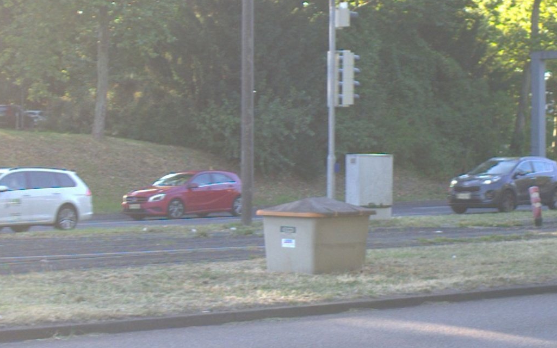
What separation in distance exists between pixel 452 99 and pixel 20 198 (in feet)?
132

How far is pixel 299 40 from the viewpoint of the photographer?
6983 centimetres

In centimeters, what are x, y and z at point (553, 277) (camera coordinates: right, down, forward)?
(322, 120, 2196)

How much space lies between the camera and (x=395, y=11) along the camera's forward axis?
72.0 meters

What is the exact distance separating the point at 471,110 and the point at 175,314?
202 feet

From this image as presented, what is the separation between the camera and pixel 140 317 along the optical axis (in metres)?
16.3

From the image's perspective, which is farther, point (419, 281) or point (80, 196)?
point (80, 196)

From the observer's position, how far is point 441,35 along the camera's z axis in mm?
79926

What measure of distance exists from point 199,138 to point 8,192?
28.7 metres

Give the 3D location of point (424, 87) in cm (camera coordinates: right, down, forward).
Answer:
(590, -350, 7590)

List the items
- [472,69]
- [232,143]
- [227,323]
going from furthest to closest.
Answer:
[472,69] > [232,143] > [227,323]

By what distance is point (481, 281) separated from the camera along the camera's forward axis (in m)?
20.9

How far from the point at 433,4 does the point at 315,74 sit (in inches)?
205

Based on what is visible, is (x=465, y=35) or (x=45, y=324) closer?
(x=45, y=324)

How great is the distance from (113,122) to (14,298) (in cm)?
4840

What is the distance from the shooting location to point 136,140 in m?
65.5

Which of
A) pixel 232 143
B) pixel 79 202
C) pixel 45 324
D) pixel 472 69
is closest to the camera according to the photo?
pixel 45 324

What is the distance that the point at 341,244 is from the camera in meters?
22.9

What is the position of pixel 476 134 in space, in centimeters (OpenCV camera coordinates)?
(818, -161, 7755)

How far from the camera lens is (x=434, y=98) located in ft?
251

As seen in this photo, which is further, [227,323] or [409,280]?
[409,280]

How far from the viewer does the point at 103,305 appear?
1685cm

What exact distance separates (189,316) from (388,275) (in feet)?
20.8
